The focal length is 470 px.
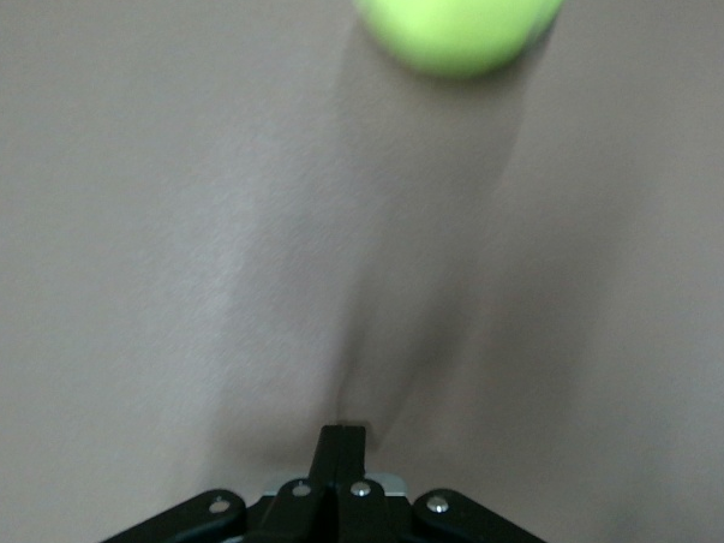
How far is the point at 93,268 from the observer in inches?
5.90

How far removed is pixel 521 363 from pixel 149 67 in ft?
0.508

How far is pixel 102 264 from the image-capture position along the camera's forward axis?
150 mm

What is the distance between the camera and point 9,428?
148 millimetres

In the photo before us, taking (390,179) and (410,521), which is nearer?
(410,521)

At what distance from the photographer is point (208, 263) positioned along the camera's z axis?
5.93 inches

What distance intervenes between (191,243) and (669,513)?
18.2cm

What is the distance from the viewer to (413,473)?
0.497ft

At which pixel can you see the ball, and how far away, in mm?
(460, 25), 147 mm

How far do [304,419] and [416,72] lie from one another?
119 millimetres

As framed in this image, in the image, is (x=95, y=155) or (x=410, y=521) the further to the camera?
(x=95, y=155)

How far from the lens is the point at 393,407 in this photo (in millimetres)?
152

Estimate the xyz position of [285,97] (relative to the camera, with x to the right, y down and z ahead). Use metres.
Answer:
(-0.025, -0.056, 0.152)

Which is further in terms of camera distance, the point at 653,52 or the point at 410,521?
the point at 653,52

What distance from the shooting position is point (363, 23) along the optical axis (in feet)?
0.502

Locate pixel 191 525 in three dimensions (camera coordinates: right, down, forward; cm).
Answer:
(-3.8, 5.6, 10.3)

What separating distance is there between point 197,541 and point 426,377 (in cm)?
8.0

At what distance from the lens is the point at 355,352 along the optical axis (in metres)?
0.151
